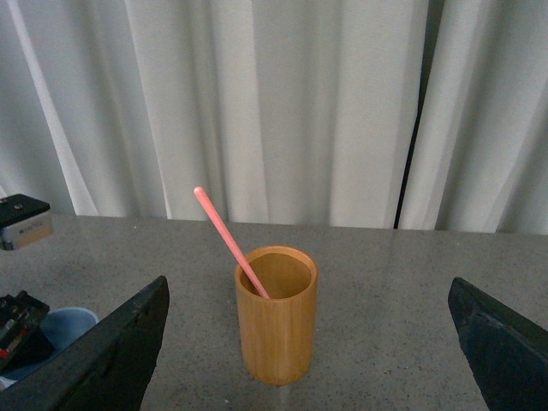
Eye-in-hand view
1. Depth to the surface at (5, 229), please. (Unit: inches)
11.1 in, roughly.
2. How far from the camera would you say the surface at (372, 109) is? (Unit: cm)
Somewhere near 50.9 cm.
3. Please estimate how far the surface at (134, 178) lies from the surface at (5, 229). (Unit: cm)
My estimate is 40.5 cm.
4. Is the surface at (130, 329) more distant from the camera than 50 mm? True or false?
True
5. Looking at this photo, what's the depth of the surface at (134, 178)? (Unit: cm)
It's roughly 67.5 cm from the lens.
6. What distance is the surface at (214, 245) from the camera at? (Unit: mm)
583 mm.
